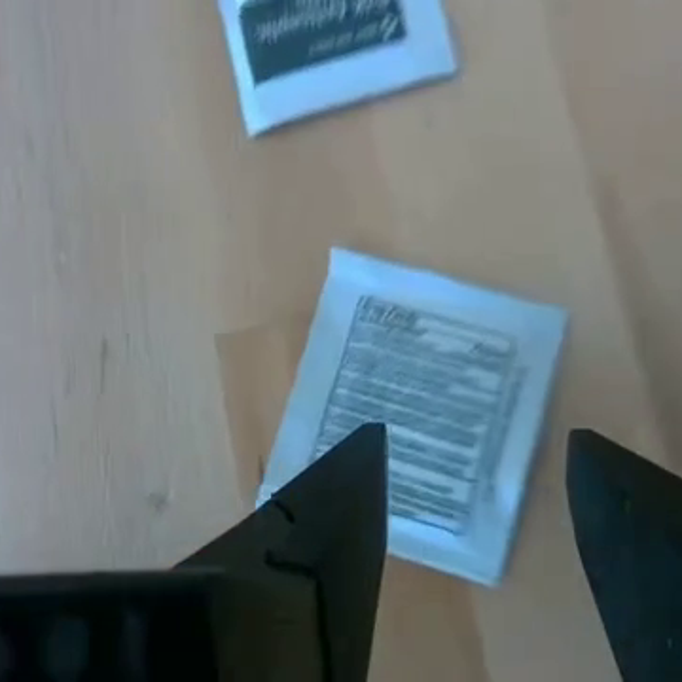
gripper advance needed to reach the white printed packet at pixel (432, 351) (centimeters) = 2.3
